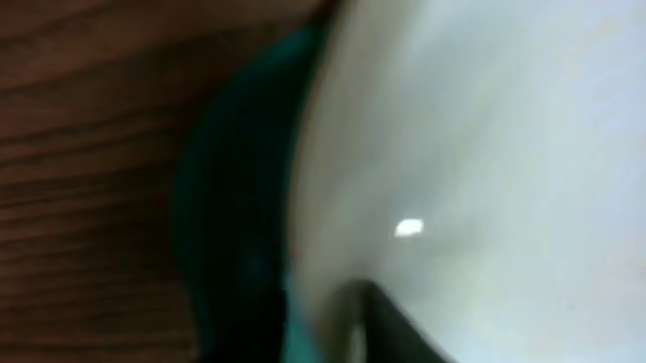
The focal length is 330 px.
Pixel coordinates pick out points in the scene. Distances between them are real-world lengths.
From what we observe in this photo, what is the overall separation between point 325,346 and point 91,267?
75 millimetres

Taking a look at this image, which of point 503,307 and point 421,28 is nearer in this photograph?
point 421,28

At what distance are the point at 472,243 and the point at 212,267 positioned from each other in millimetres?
81

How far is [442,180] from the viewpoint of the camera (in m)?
0.097

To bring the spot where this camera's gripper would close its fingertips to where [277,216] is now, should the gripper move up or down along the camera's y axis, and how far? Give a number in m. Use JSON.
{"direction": "up", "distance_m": 0.024}

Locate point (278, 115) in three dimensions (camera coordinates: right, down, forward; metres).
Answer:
(-0.013, -0.019, 0.092)

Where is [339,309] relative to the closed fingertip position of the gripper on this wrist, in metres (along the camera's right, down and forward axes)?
(0.006, 0.004, 0.002)

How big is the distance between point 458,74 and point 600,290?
87mm

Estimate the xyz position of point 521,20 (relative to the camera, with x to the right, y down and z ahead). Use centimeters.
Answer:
(5.4, -4.4, 8.8)

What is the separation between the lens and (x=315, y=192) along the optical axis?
3.71 inches

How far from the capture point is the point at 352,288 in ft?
0.320

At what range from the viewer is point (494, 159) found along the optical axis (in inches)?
3.85

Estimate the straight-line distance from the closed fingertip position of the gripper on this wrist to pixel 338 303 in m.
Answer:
0.006

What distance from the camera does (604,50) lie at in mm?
92

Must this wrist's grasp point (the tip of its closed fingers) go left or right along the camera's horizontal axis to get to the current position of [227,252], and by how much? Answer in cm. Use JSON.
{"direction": "left", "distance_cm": 2.8}

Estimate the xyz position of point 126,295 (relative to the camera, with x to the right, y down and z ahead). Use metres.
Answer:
(-0.062, 0.036, 0.102)

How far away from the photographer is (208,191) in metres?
0.096

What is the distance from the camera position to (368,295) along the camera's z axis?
8.5 cm

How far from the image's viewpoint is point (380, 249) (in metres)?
0.098

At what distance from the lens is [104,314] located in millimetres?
103

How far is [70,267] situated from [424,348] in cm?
10.3

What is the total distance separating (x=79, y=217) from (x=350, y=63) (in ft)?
0.297

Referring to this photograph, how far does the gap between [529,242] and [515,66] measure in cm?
5.5
